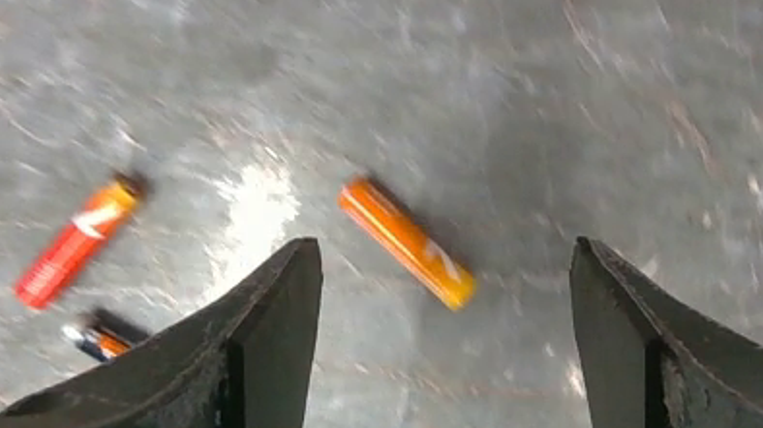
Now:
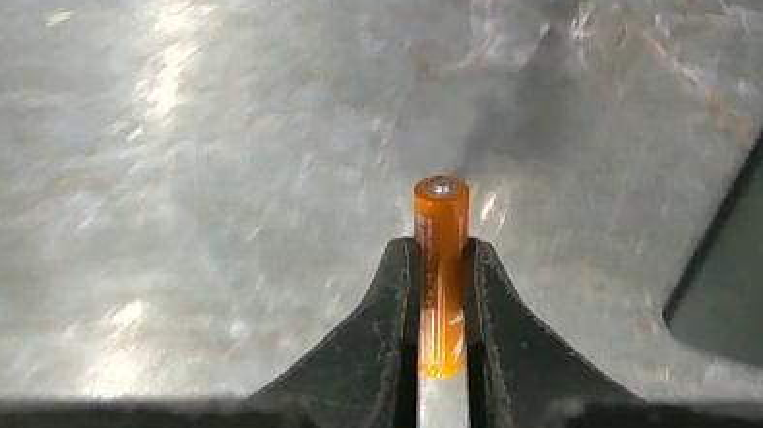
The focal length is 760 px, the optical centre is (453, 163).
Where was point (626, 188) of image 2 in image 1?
out of view
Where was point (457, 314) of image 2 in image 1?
moved
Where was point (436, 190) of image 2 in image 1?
moved
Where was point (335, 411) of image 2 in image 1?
on the gripper
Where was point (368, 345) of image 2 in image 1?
on the gripper
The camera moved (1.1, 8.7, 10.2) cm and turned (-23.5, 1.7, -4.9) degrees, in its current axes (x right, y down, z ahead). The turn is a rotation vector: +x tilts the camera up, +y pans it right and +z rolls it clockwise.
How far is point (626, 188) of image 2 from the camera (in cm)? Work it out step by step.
In image 1: out of view, so can't triangulate
Depth: about 17.0 cm
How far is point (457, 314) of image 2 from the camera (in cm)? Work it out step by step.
In image 1: it moved, so can't triangulate
Depth: about 14.8 cm
